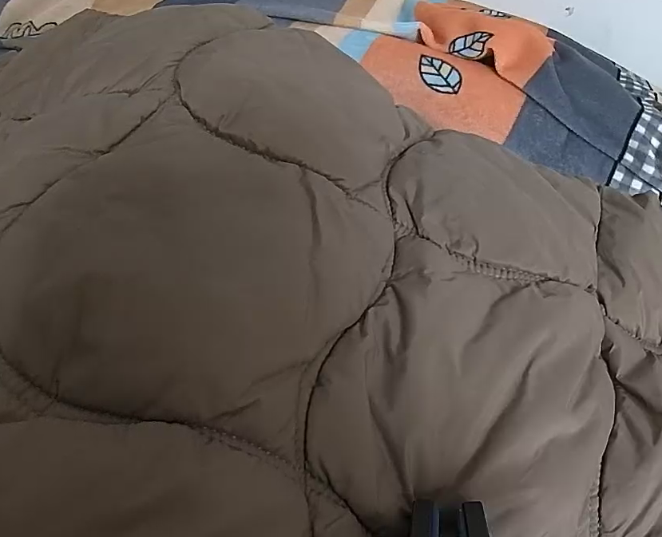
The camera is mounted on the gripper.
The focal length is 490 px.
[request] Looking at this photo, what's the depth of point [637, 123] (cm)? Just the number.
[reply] 43.1
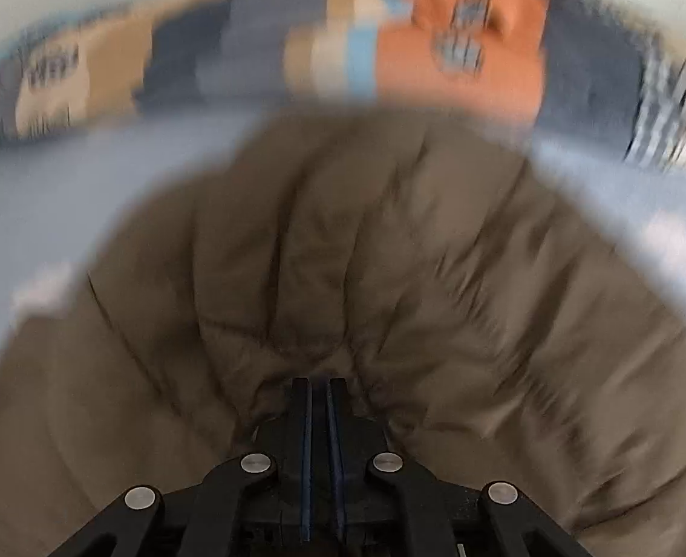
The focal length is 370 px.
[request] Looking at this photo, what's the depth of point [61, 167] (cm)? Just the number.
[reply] 37.6
